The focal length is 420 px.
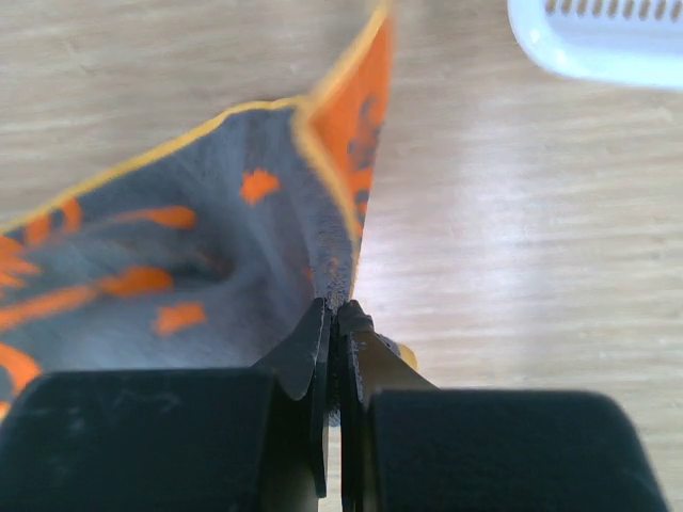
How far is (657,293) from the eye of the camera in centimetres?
32.4

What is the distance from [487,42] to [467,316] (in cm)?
20.4

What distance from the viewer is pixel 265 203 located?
290mm

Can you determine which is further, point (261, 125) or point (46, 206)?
point (46, 206)

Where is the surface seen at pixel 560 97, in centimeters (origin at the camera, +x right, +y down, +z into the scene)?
(15.1, -10.9, 28.6)

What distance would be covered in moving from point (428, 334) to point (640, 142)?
8.26 inches

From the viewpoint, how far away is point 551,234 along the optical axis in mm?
316

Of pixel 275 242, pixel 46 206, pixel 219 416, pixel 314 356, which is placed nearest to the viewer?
pixel 219 416

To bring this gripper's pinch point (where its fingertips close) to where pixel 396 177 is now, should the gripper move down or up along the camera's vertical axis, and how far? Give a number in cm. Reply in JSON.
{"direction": "up", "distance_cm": 7.6}

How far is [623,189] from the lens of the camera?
30.1 centimetres

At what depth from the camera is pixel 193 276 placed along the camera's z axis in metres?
0.317

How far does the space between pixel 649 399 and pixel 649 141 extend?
0.716 ft

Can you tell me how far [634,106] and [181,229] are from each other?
33.6 centimetres

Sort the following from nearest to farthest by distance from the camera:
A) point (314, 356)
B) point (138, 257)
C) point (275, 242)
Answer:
point (314, 356)
point (275, 242)
point (138, 257)

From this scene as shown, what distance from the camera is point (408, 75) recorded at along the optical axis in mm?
290

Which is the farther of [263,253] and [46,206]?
[46,206]

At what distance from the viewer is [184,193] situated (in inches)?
12.59

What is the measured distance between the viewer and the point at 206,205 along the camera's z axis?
1.036 ft

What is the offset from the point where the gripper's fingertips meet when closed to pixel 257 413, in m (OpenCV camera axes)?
(-0.004, -0.005, -0.114)

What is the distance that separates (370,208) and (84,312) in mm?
233

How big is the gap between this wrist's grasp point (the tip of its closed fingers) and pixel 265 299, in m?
0.156

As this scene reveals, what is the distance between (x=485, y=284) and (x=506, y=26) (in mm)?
185

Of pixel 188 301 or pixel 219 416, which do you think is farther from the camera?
pixel 188 301

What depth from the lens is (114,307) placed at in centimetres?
31.2

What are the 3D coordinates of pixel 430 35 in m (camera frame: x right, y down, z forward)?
(0.059, -0.149, 0.281)

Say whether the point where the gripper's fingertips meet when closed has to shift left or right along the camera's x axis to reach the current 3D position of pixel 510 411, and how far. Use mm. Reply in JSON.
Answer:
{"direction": "right", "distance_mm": 16}

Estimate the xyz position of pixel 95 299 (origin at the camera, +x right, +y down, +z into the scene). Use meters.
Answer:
(-0.192, 0.034, 0.321)
